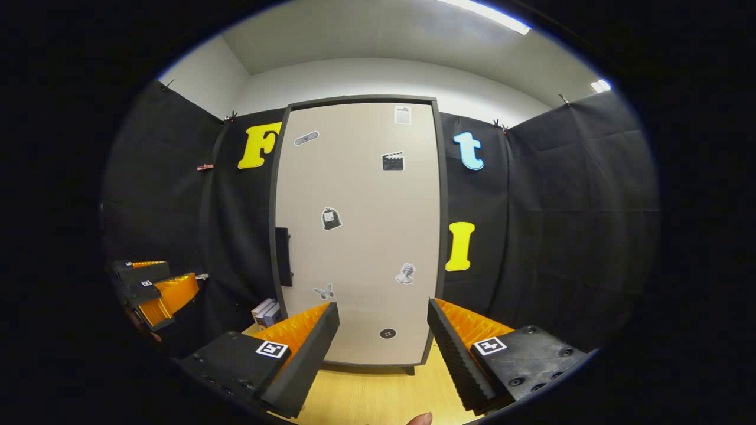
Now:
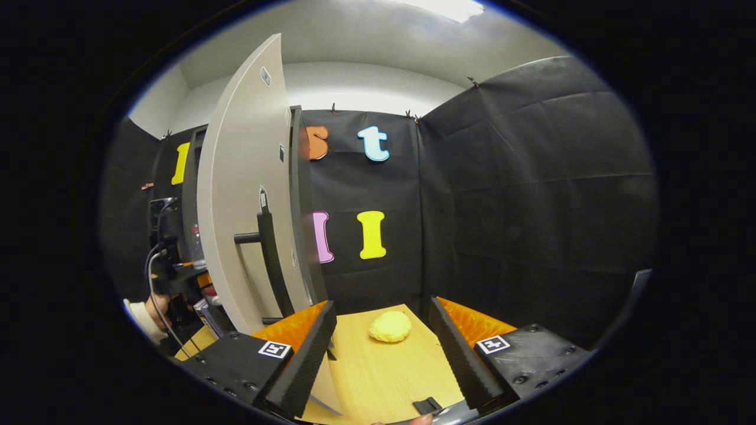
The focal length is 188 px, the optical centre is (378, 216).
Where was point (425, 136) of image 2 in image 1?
[515, 149]
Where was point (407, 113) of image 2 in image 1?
[496, 122]
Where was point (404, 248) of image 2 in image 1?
[486, 262]
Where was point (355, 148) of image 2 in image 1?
[452, 153]
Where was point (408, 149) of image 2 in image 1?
[498, 160]
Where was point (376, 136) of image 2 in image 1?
[471, 143]
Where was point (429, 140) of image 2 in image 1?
[519, 154]
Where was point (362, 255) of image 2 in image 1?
[448, 266]
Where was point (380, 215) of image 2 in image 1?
[471, 226]
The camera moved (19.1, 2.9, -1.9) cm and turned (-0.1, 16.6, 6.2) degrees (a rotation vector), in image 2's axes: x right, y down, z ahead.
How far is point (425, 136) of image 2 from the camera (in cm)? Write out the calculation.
Same point in image 1: (515, 149)
Lens distortion: too large to triangulate
Estimated depth ≈ 97.8 cm
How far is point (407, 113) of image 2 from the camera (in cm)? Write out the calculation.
Same point in image 1: (496, 122)
Lens distortion: too large to triangulate
Estimated depth ≈ 106.7 cm
